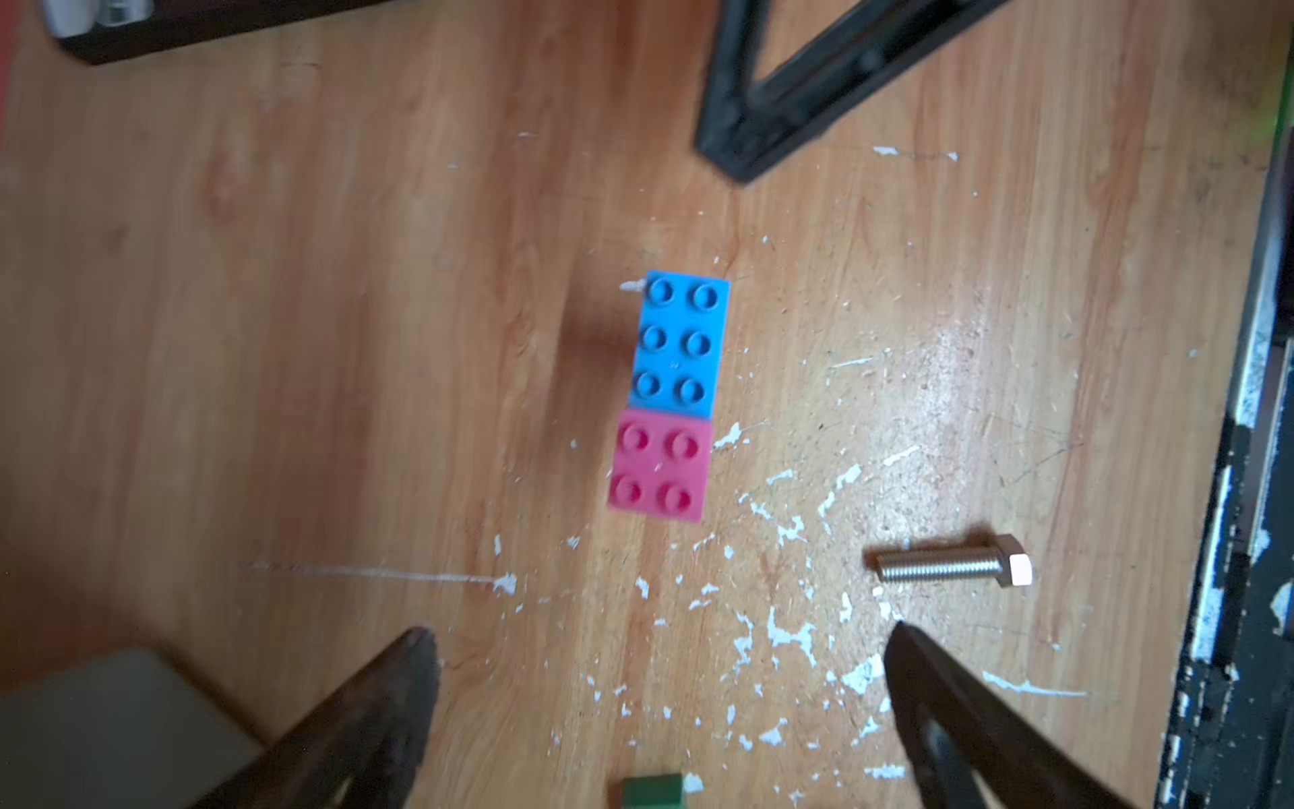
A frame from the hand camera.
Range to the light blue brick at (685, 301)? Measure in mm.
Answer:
160 millimeters.
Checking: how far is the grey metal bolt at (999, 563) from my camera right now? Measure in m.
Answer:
0.218 meters.
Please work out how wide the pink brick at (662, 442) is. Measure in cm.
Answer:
3.1 centimeters.
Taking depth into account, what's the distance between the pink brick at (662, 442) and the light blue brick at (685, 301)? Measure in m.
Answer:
0.047 meters.
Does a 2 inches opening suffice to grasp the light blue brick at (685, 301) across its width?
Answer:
Yes.
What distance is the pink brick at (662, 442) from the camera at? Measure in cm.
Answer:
14.9 centimeters.
